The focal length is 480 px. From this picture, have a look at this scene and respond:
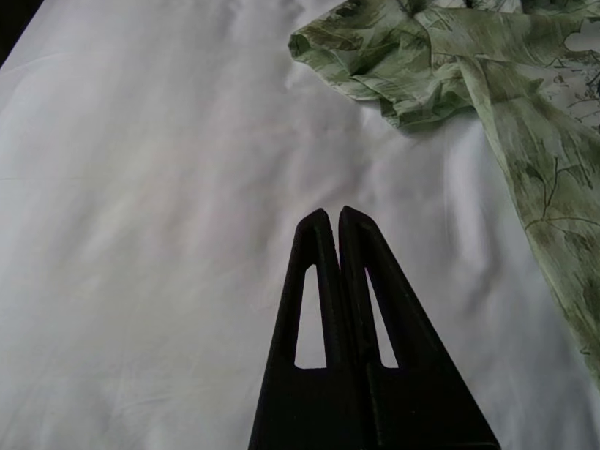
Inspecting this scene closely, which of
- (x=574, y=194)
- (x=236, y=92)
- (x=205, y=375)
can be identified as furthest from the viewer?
(x=236, y=92)

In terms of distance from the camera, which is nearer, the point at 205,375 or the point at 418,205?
the point at 205,375

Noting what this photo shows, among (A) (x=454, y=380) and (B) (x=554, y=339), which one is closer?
(A) (x=454, y=380)

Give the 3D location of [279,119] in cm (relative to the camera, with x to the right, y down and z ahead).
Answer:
(-1.8, -8.9, 40.7)

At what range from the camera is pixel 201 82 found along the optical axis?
43.1 centimetres

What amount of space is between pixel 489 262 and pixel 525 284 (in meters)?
0.027

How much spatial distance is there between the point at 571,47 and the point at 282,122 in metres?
0.296

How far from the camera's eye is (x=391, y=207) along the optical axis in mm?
357

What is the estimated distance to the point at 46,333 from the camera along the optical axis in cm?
30.1

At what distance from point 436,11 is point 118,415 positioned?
0.470 meters

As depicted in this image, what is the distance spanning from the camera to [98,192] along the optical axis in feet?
1.130

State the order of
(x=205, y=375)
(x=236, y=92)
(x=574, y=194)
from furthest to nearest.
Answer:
(x=236, y=92)
(x=574, y=194)
(x=205, y=375)

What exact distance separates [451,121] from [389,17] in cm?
15.0

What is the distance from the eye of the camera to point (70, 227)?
32.7cm

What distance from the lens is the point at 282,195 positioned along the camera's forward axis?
35.6 cm

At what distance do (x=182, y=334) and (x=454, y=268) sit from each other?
0.617 feet

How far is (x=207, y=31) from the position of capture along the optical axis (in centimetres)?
48.6

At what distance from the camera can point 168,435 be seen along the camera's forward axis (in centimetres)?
27.3

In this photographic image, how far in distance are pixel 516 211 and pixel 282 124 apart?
0.196m

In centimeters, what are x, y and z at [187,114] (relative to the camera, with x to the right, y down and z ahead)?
(-9.5, -9.2, 40.2)

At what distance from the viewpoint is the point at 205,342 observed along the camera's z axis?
30.0 centimetres

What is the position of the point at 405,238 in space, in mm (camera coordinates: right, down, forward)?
(74, 10, 341)

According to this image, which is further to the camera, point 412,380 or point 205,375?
point 205,375
